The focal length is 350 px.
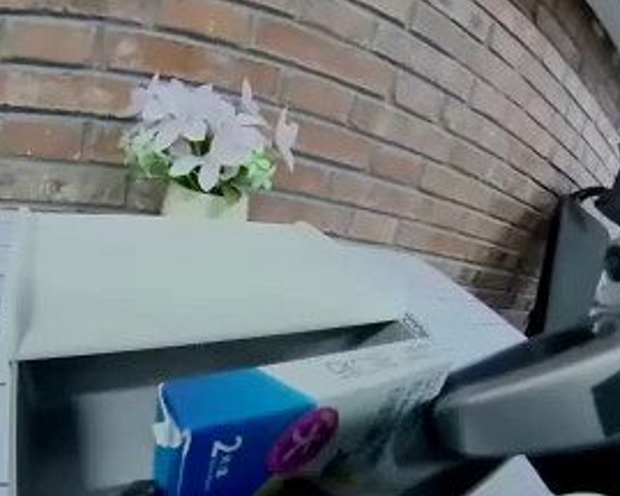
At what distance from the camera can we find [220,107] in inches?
13.70

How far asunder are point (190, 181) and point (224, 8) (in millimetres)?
241

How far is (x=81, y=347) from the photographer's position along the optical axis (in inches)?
4.48

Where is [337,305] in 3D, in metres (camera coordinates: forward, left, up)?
(0.228, -0.019, -0.037)

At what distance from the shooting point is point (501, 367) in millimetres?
136

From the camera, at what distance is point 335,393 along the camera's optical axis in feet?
0.335

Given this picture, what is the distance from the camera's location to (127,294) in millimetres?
157

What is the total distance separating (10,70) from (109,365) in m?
0.394

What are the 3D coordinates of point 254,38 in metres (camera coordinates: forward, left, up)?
(0.437, 0.060, 0.279)

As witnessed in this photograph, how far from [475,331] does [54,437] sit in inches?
20.03

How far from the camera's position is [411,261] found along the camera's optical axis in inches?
27.15

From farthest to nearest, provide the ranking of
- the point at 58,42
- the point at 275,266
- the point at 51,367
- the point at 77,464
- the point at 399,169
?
the point at 399,169, the point at 58,42, the point at 275,266, the point at 51,367, the point at 77,464

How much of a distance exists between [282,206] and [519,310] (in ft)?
3.155

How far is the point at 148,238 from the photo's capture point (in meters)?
0.216

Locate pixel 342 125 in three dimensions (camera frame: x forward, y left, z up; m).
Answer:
(0.550, -0.053, 0.188)

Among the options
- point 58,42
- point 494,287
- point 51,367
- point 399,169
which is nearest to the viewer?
point 51,367

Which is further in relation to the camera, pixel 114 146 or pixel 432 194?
pixel 432 194

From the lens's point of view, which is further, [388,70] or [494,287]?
[494,287]

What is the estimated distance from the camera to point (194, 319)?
0.529 feet

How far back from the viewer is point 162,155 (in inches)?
12.54

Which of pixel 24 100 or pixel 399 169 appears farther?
pixel 399 169

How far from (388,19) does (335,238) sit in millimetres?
362

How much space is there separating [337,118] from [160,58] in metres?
0.269
